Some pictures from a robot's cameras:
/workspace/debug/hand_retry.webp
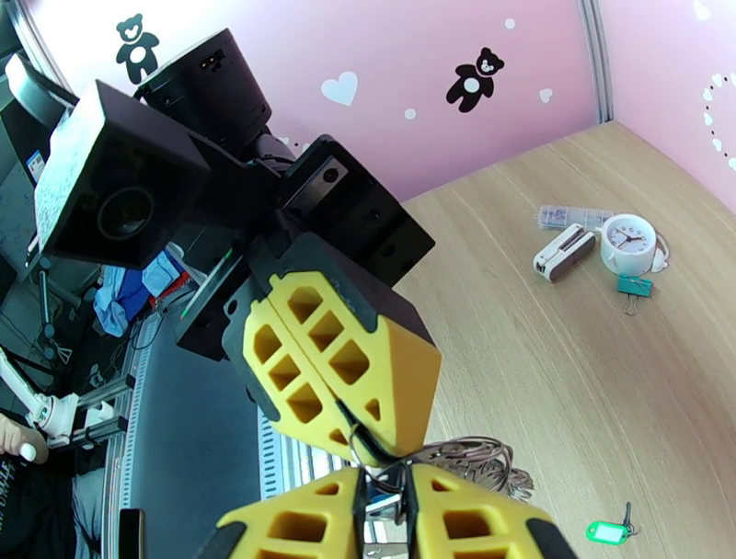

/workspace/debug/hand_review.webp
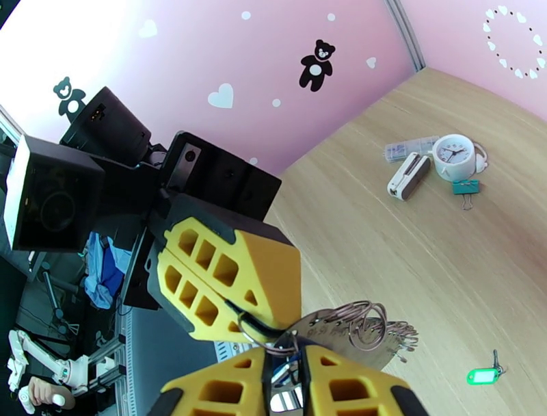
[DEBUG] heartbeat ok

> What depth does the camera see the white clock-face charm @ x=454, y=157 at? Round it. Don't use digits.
Forty-five centimetres
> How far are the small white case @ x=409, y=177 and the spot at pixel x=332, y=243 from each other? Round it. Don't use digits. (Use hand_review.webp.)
Nineteen centimetres
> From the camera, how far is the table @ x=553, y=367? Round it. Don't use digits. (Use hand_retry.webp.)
Forty-three centimetres
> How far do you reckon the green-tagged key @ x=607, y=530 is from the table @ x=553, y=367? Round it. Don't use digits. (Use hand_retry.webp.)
Twenty-two centimetres
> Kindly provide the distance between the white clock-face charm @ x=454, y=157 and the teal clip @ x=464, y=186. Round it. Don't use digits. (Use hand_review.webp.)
Six centimetres
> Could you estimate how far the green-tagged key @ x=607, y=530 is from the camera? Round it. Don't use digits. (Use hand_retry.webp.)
Twenty-seven centimetres
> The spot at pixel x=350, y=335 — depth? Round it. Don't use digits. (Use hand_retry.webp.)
Eleven centimetres
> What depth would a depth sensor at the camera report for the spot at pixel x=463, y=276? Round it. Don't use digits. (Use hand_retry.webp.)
Fifty-seven centimetres
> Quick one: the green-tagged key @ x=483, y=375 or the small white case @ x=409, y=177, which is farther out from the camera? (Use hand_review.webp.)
The small white case
